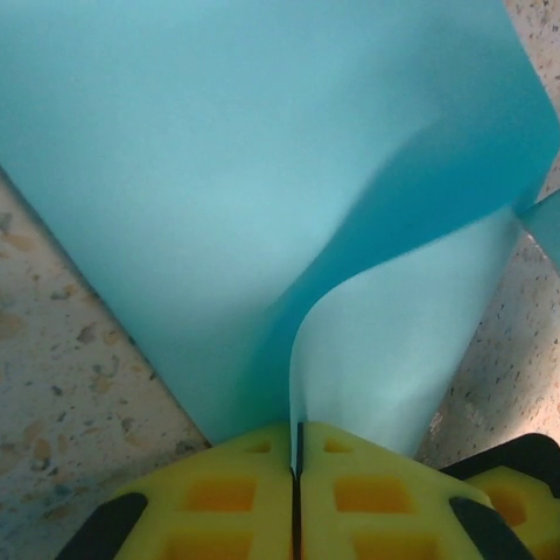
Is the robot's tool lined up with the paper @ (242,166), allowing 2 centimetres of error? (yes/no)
No.
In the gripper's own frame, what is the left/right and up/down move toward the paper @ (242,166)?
Left 0.9 centimetres, up 5.6 centimetres.
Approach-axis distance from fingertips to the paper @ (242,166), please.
~0.7 centimetres.
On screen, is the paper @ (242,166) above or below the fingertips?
Above.
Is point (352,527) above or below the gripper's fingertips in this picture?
Below.
